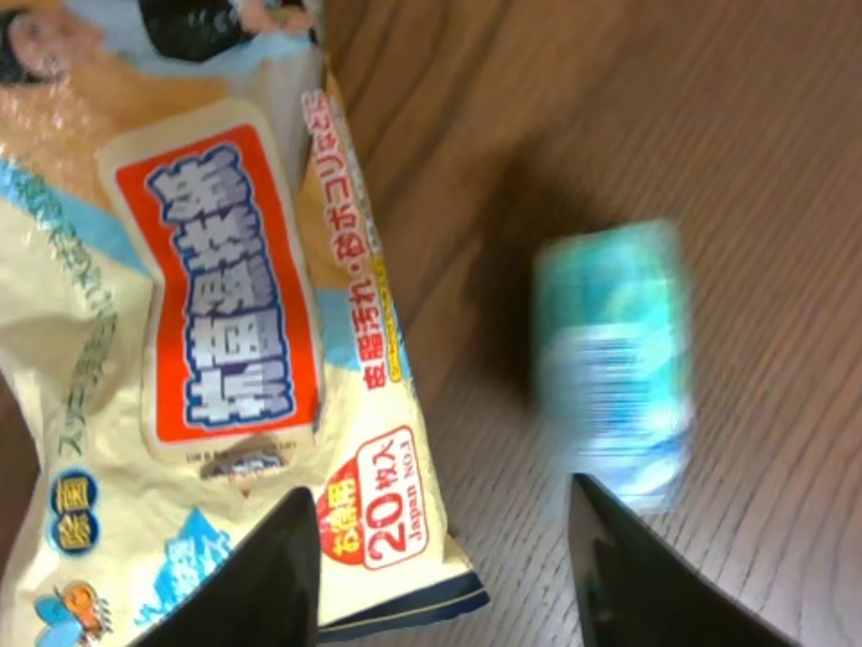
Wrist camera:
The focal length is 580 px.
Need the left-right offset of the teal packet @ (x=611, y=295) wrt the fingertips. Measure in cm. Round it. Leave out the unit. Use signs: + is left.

-5

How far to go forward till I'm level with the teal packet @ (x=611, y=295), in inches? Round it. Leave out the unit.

3

